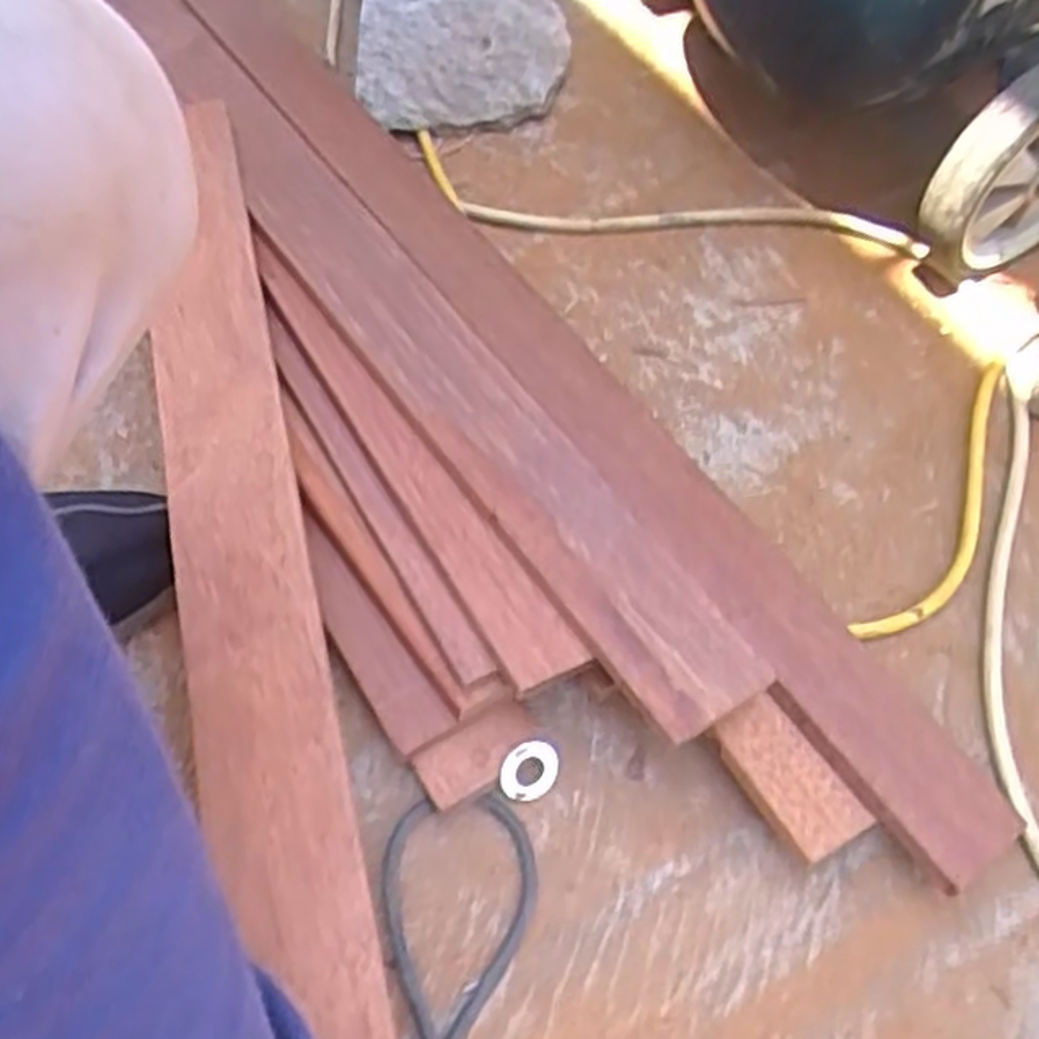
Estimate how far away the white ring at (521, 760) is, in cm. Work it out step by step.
Opposite edges: (528, 740), (528, 802)
Physical size ≈ 3.2 cm
Size in the image = 802 - 740 = 62 px
Focal length ≈ 1020 px
Depth = focal length × physical size / size in the image = 1020 × 3.2 / 62 = 52.6 cm
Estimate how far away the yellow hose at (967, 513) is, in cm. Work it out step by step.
Opposite edges: (1002, 364), (859, 639)
Physical size ≈ 18.1 cm
Size in the image = √((1002 - 859)² + (639 - 364)²) = 310 px
Depth = focal length × physical size / size in the image = 1020 × 18.1 / 310 = 59.6 cm
